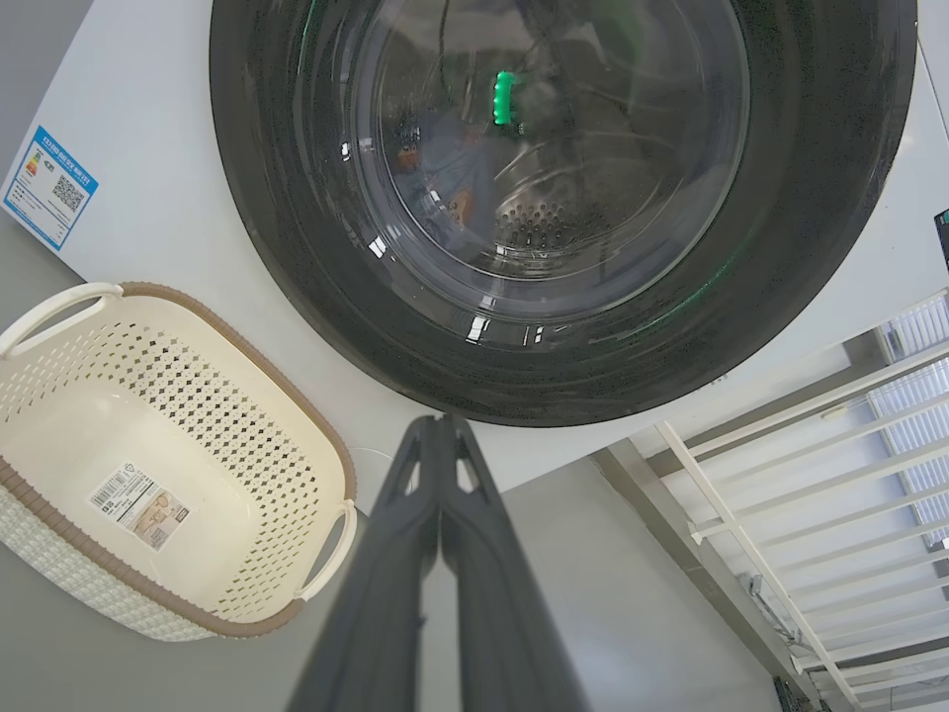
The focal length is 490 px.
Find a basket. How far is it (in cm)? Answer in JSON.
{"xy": [156, 478], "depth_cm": 47.6}
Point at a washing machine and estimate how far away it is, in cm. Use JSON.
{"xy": [534, 214], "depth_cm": 42.4}
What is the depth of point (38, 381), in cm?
39.3
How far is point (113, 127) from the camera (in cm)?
40.2
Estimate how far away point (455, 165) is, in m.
0.414
